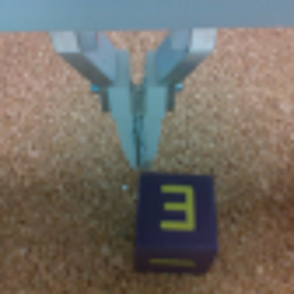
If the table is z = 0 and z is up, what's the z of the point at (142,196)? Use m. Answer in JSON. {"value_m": 0.034}
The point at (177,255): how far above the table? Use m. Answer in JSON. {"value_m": 0.027}
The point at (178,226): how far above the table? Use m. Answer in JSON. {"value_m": 0.034}
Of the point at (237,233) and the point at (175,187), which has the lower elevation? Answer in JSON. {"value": "point at (237,233)"}
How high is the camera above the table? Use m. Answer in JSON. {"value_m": 0.180}
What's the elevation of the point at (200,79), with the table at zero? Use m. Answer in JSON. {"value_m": 0.000}
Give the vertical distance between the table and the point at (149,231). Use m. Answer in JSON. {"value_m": 0.034}
